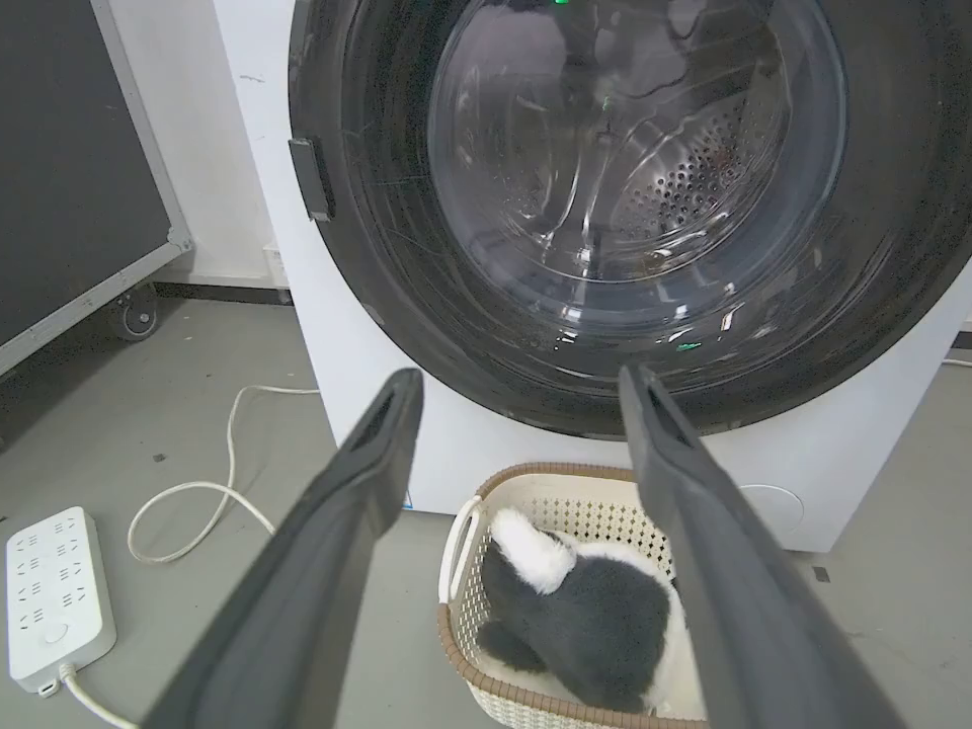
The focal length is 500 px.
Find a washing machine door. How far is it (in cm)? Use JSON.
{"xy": [923, 204], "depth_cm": 32.2}
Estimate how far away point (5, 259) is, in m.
0.725
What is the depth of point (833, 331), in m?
0.378
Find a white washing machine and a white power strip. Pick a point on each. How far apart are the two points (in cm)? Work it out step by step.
White washing machine: pixel (842, 439), depth ~ 48.8 cm
White power strip: pixel (58, 587), depth ~ 56.6 cm
Offset in the image plane ~ 90.4 cm
Depth offset = 56.6 - 48.8 = 7.8 cm
Total distance = sqrt(offset in the image plane**2 + depth offset**2) = sqrt(90.4**2 + 7.8**2) = 90.7 cm
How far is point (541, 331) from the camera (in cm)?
45.2
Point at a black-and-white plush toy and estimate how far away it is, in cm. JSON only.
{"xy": [589, 619], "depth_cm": 44.9}
